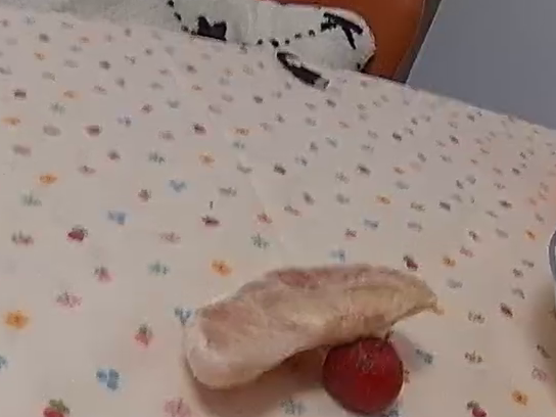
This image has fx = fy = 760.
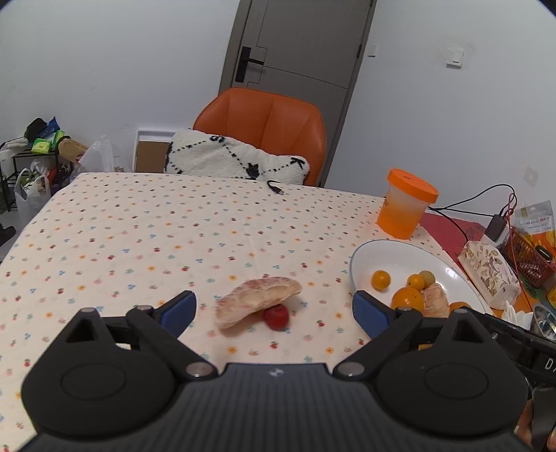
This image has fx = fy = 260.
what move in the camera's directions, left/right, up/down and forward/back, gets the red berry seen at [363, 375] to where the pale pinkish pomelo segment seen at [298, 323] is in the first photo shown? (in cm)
Left: 1.9 cm, up: 1.5 cm, back: 0.6 cm
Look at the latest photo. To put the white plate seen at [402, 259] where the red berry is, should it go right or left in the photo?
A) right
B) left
B
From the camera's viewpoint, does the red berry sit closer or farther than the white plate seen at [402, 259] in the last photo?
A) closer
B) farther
A
